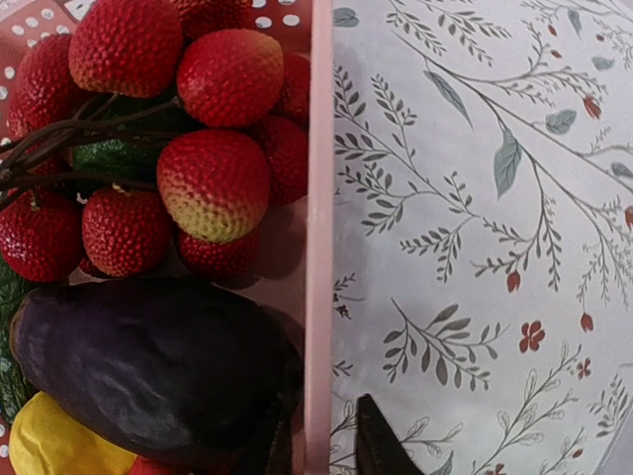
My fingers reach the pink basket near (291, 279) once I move 13 mm left, 7 mm up and 63 mm forward.
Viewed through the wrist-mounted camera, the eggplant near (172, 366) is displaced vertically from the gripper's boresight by 18 mm up.
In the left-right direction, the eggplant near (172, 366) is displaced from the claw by 42 mm left.
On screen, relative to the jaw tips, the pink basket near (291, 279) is higher.
